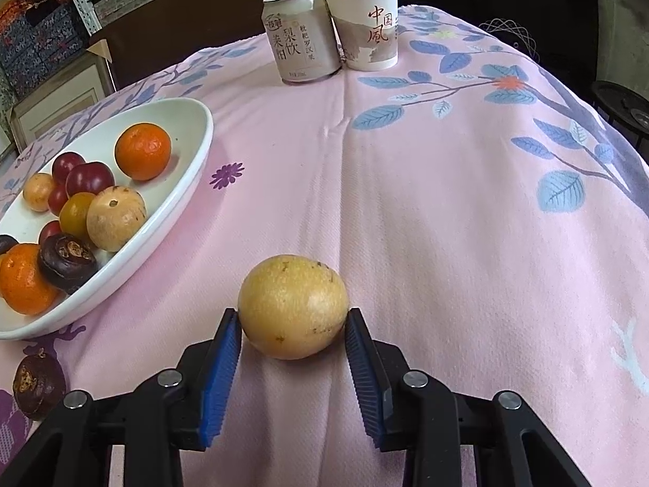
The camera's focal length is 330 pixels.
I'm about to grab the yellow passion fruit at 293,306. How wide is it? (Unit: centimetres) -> 3.9 centimetres or so.
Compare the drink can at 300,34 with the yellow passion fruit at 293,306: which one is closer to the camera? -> The yellow passion fruit, I think.
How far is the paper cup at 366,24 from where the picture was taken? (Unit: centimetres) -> Its depth is about 23.3 centimetres.
